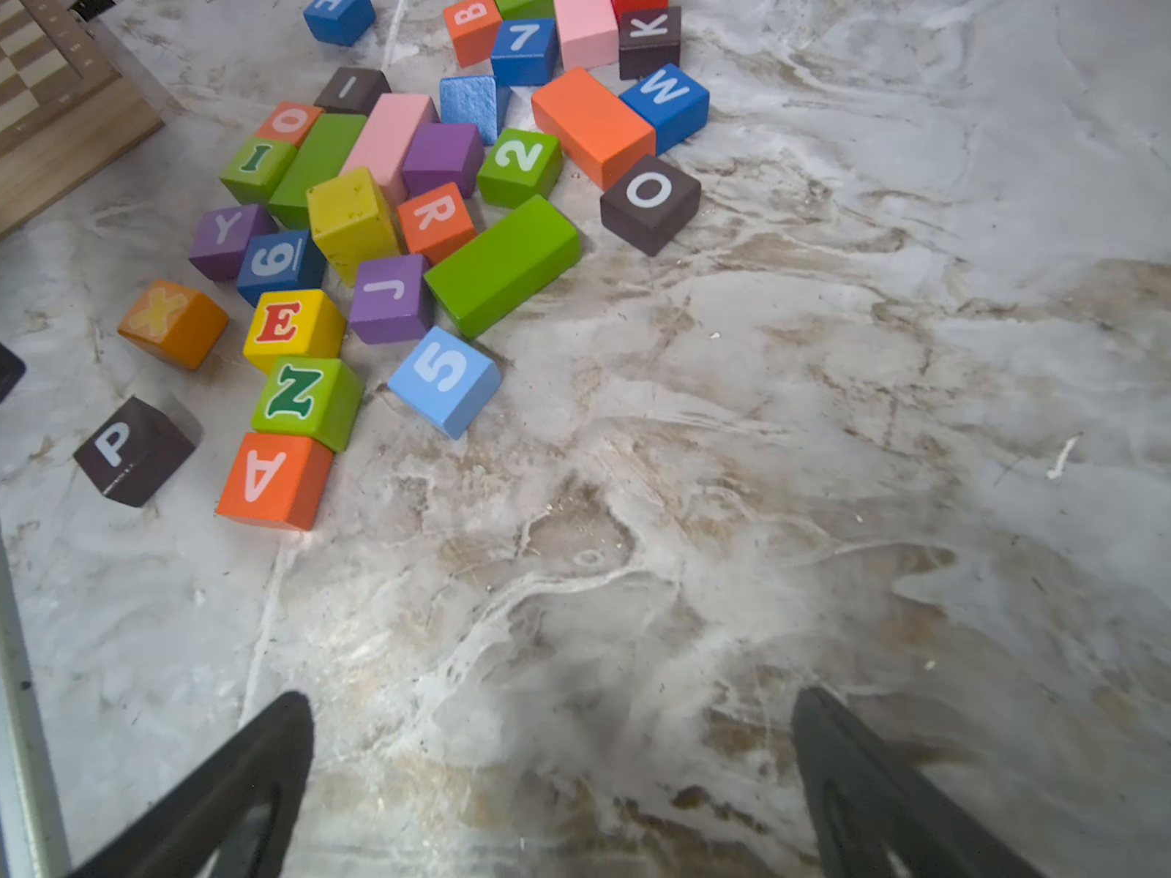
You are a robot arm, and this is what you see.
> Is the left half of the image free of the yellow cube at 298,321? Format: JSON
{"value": "no"}
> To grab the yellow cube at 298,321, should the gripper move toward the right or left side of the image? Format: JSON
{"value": "left"}
